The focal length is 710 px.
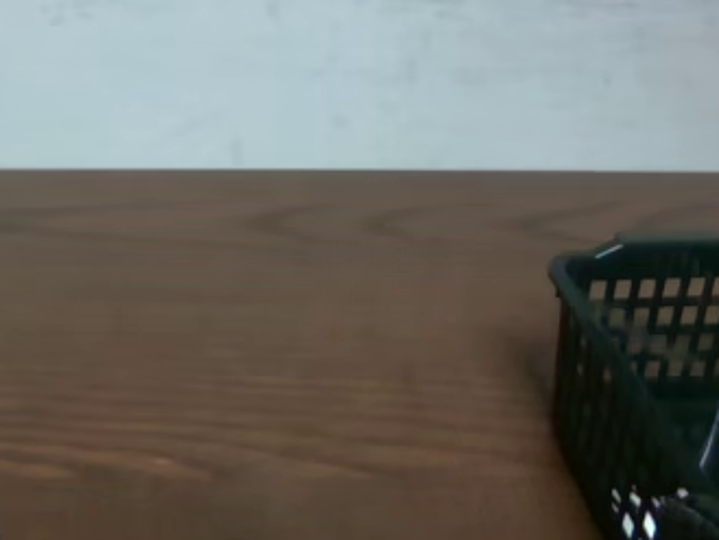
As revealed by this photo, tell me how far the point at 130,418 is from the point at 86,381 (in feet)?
0.135

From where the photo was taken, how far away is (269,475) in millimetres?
319

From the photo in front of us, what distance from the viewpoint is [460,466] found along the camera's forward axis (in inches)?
12.96

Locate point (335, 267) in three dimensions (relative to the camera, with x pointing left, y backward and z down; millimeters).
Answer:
(17, -478, -1)

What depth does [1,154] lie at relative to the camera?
594 mm

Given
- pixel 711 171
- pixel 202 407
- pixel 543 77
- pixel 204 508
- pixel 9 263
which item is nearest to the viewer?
pixel 204 508

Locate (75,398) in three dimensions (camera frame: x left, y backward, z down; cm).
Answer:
(14.6, -35.6, 6.6)

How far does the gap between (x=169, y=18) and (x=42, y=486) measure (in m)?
0.379

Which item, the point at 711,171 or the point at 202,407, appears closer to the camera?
the point at 202,407

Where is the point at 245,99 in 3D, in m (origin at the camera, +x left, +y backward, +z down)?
(0.094, -0.583, -0.140)

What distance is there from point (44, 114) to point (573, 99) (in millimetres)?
440

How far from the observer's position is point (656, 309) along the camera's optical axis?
1.158 feet

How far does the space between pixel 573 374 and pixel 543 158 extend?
34.5cm

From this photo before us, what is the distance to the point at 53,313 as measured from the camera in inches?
16.53

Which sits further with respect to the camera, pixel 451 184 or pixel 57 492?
pixel 451 184

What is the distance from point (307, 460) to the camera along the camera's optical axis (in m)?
0.328

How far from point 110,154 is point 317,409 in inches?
13.89

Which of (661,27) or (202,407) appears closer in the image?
(202,407)

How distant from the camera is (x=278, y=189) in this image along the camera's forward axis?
58.1cm

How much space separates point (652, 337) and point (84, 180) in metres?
0.450

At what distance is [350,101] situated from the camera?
1.931 feet

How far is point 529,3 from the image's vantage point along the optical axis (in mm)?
557

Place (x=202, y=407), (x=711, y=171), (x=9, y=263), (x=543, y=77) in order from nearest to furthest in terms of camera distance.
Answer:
(x=202, y=407), (x=9, y=263), (x=543, y=77), (x=711, y=171)
